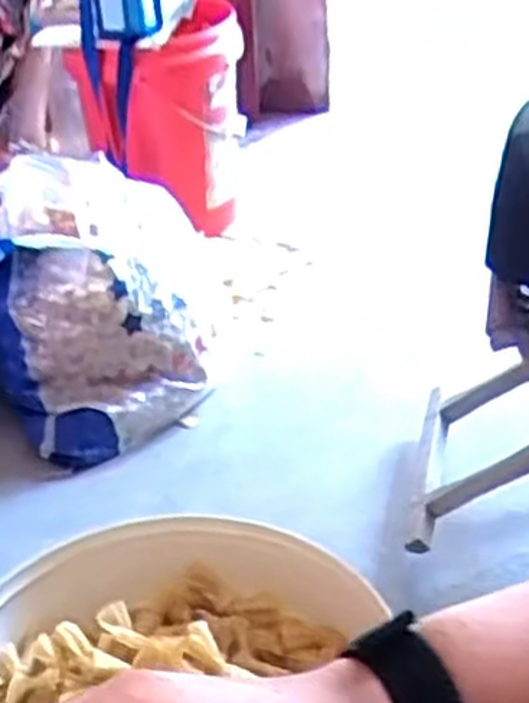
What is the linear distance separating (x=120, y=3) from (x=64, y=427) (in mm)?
723

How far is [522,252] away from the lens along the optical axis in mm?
921

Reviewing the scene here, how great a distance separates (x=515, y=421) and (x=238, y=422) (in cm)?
39.1

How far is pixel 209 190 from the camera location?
6.381 feet

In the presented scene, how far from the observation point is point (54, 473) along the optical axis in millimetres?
1315

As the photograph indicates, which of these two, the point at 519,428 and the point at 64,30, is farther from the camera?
the point at 64,30

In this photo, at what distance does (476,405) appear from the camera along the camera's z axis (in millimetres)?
1276

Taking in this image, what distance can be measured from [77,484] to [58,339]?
0.195 meters

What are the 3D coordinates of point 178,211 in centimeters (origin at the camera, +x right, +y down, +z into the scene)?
(-13.1, -20.1, 152.9)

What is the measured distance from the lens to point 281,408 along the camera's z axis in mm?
1439

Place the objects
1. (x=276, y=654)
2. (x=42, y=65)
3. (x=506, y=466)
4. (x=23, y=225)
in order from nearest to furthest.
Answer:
(x=276, y=654), (x=506, y=466), (x=23, y=225), (x=42, y=65)

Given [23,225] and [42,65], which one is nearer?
[23,225]

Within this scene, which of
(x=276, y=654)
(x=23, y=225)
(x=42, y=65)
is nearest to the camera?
(x=276, y=654)

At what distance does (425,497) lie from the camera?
3.748ft

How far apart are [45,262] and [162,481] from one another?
0.320 m

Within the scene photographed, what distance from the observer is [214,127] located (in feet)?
5.983

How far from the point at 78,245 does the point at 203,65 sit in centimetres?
53.9

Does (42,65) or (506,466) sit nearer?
(506,466)

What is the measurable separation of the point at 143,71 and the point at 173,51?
6.0 centimetres

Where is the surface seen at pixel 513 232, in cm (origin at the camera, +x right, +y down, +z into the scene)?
(21.7, -9.8, 91.1)

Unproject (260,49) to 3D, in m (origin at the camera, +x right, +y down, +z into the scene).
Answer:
(-0.014, -0.664, 2.410)

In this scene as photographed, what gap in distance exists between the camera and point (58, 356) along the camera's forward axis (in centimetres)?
133.3

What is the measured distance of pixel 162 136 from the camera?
1.808 metres
